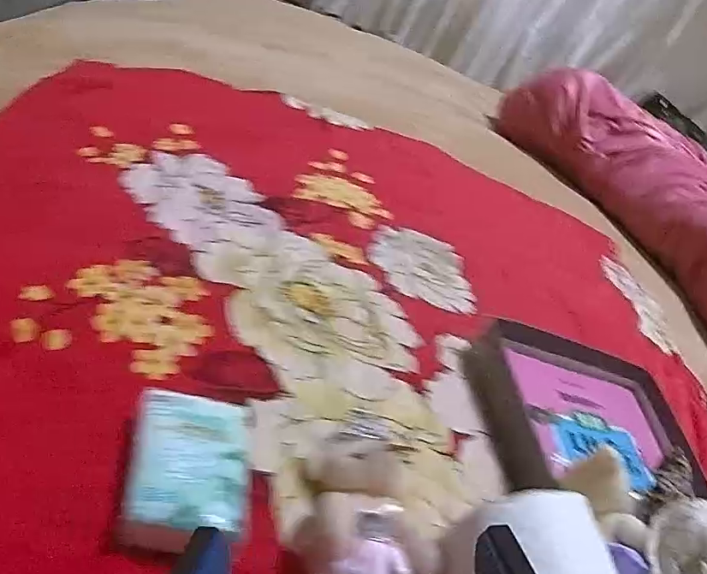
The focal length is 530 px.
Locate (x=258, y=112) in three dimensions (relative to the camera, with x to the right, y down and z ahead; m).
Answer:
(-0.115, -0.219, 0.618)

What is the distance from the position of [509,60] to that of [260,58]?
2.37 metres

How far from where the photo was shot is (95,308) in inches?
11.54

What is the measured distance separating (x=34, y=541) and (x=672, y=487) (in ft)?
1.21

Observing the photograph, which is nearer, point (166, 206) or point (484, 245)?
point (166, 206)

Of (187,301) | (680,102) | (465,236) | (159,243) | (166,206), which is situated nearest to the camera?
(187,301)

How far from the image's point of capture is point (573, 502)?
0.740ft

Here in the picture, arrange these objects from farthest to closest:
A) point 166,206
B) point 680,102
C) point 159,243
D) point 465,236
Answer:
point 680,102 > point 465,236 > point 166,206 > point 159,243

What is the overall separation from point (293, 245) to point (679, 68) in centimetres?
354.1

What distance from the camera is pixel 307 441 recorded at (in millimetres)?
280

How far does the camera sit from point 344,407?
31.3cm

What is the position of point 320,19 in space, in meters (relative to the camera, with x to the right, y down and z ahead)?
(-0.102, -0.859, 1.512)

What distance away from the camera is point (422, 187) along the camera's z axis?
637 mm

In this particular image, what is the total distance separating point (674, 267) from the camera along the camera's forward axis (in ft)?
3.13

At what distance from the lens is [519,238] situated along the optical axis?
26.10 inches

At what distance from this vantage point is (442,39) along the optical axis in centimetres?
268.4

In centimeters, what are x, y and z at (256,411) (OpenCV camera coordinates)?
(-5.4, 6.9, 28.4)

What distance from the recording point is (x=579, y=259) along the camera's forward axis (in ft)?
2.35

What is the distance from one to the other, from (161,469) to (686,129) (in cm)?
369.8

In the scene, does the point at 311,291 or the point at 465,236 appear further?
the point at 465,236

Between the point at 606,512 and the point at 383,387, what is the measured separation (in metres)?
0.16

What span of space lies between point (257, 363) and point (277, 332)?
3.9 cm

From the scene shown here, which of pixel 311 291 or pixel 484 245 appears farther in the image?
pixel 484 245
